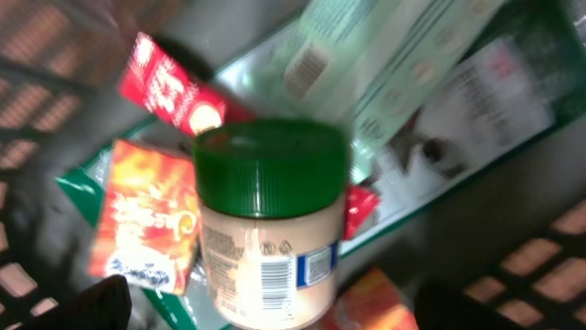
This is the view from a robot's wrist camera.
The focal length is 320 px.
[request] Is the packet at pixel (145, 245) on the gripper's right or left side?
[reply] Left
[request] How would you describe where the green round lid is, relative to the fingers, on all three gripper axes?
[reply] Right: 0 cm; up: 2 cm; forward: 4 cm
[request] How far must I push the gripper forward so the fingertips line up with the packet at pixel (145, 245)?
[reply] ~6 cm
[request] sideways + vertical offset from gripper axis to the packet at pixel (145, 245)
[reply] Left: 6 cm; down: 3 cm
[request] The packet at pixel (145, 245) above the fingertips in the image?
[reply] Yes
